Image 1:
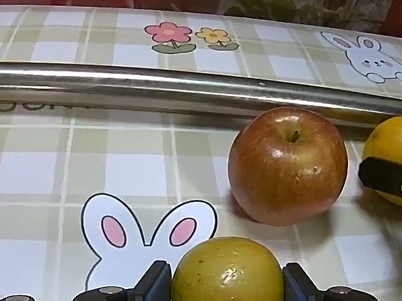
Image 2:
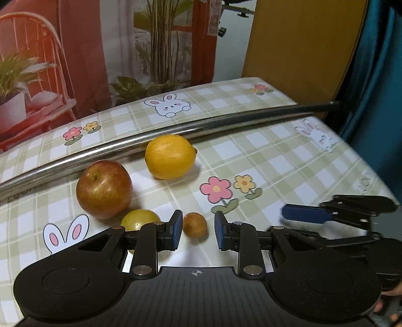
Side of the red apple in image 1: right.
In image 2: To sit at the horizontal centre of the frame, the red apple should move right.
